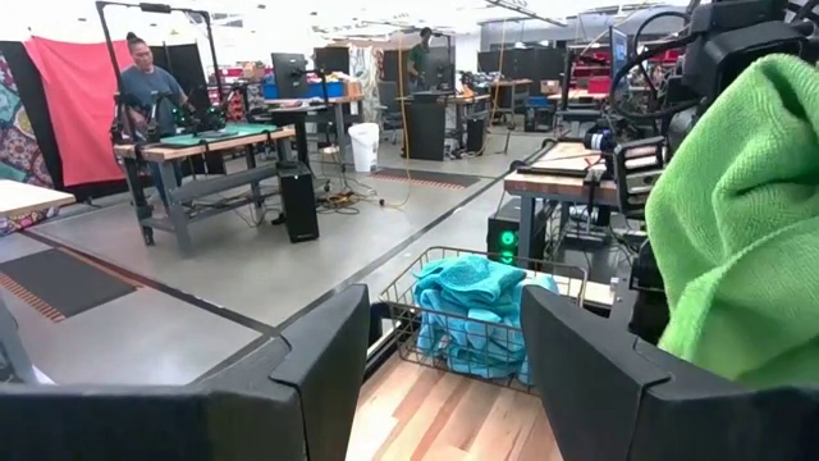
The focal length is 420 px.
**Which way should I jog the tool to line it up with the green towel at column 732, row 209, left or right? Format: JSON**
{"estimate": "right"}

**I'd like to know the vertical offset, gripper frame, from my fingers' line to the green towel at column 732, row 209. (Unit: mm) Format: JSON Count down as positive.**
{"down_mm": -1}

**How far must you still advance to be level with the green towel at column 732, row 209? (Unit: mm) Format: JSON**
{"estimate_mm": 87}

